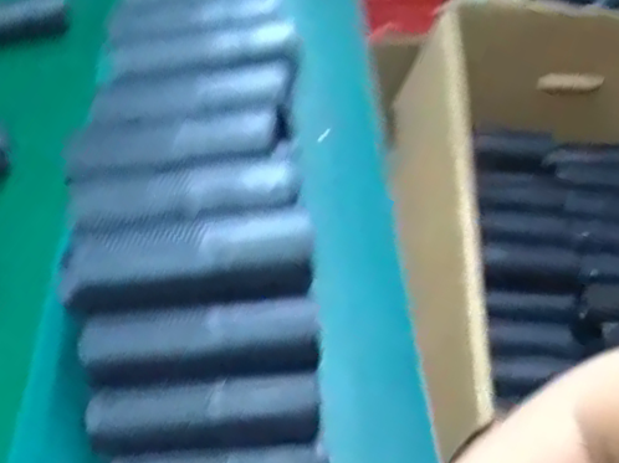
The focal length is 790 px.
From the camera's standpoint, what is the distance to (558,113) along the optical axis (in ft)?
4.155

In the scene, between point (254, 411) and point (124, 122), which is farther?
point (124, 122)

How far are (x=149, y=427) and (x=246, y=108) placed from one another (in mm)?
250

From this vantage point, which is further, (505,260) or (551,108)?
(551,108)

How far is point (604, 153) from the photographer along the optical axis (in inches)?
47.18

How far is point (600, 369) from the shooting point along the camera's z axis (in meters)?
0.368

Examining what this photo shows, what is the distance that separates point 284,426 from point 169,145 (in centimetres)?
23.6

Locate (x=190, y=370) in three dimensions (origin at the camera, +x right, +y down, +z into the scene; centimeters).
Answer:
(-8.4, 9.8, 55.2)

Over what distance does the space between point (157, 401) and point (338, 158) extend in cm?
42.0

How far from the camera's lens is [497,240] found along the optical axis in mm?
1043

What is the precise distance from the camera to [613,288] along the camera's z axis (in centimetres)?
103.0

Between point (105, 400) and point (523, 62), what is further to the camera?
point (523, 62)

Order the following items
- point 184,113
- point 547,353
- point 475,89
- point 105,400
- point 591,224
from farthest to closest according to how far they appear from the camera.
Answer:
1. point 475,89
2. point 591,224
3. point 547,353
4. point 184,113
5. point 105,400

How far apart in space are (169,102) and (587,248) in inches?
26.64

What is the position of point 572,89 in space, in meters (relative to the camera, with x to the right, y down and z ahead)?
(0.394, -0.213, 1.201)

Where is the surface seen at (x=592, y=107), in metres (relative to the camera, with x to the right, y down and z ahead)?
(0.452, -0.199, 1.282)

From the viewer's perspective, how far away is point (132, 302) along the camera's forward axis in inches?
21.21

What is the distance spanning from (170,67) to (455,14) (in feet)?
1.947

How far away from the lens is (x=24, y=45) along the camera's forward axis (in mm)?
1057

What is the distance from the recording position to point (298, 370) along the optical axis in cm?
56.6

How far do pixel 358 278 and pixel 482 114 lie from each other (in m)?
0.603

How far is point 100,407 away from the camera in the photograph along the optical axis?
0.545m

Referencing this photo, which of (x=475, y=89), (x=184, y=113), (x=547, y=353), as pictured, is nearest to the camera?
(x=184, y=113)
